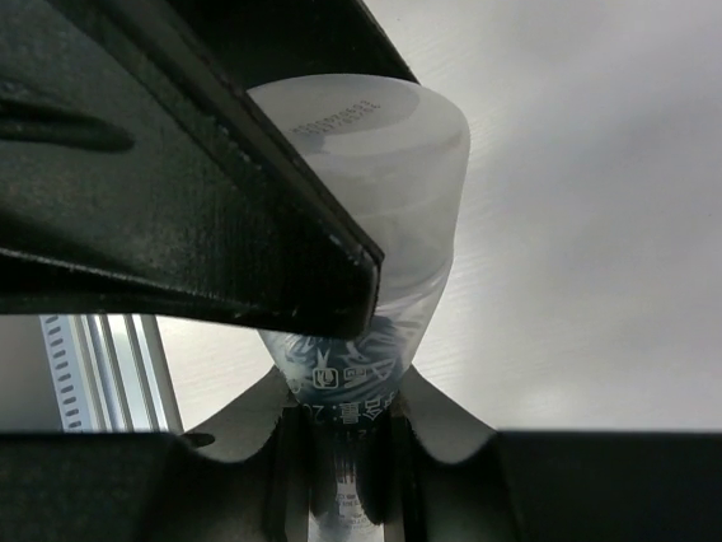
In camera coordinates, point (x=233, y=19) has a depth of 5 inches.
The depth of point (x=303, y=372) is 3 inches.
The picture puts point (x=277, y=45) at a depth of 5 inches.
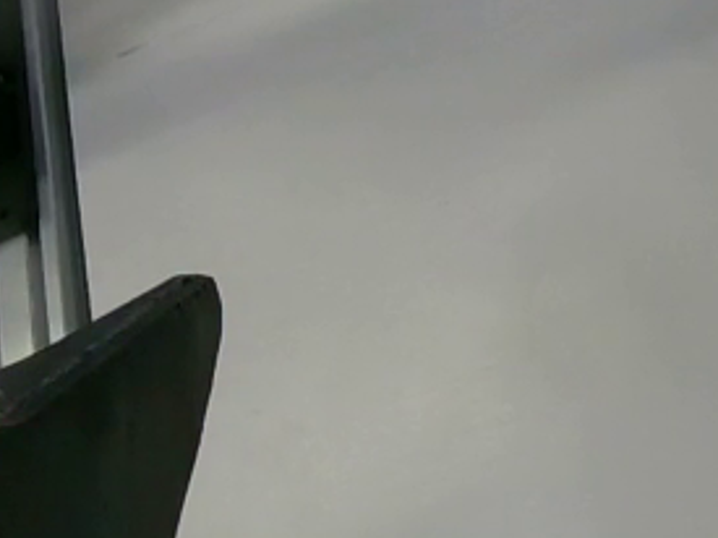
In camera coordinates, point (x=309, y=126) has a depth of 22 inches.
The depth of point (x=254, y=116) is 23 inches.
The picture puts point (x=583, y=403) at a depth of 18 inches.
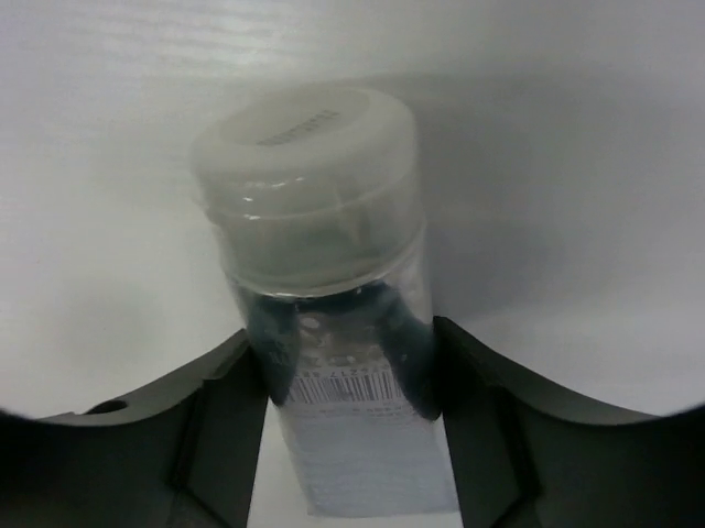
In camera coordinates, point (x=51, y=290) has a depth of 6 inches.
The depth of point (x=215, y=284) is 6 inches.
The picture puts point (x=655, y=235) at a depth of 5 inches.
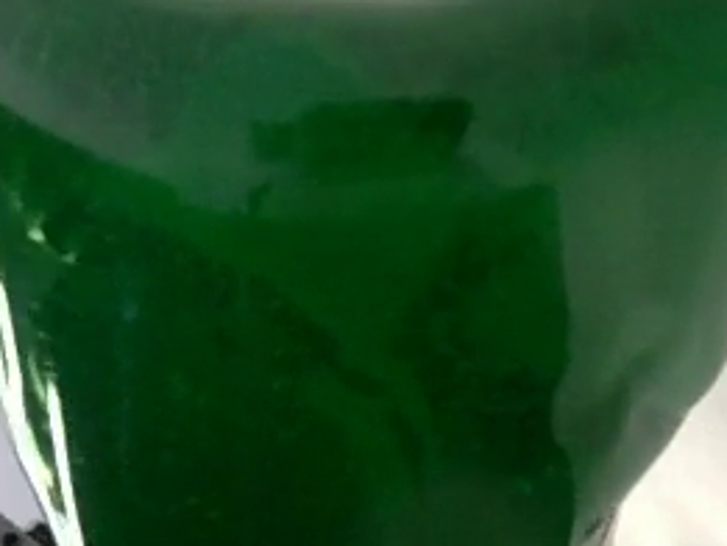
The depth of point (x=26, y=288) is 3 inches.
